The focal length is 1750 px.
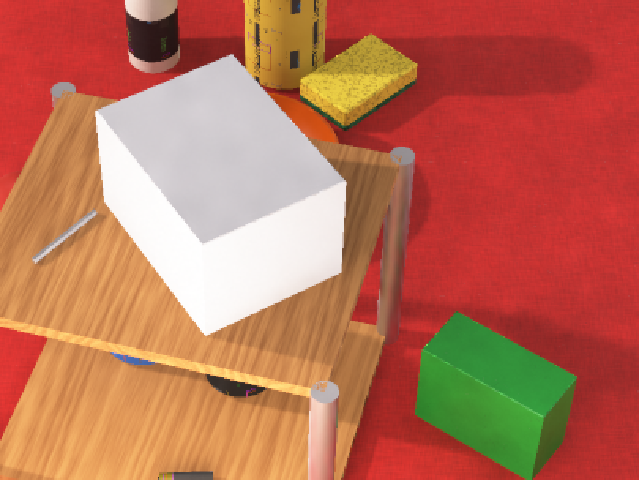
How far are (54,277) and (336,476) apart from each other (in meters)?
0.305

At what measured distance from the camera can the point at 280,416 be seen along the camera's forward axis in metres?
1.472

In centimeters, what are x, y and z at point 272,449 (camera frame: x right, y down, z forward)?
(-3.9, 17.4, 144.9)

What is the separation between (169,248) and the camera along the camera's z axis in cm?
124.6

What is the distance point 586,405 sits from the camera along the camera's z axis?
1.502 metres

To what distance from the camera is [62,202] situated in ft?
4.397

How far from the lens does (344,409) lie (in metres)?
1.479

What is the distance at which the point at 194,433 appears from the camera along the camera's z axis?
4.783ft

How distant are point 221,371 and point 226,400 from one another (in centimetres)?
24.7

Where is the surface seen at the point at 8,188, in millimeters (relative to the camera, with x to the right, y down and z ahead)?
(-280, -47, 1564)

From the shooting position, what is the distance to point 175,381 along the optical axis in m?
1.494

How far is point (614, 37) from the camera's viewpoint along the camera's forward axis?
181.8 centimetres

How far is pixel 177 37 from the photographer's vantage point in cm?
175.9

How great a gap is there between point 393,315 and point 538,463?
0.179 m

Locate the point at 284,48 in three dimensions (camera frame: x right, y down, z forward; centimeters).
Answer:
(-3.4, -18.6, 170.8)
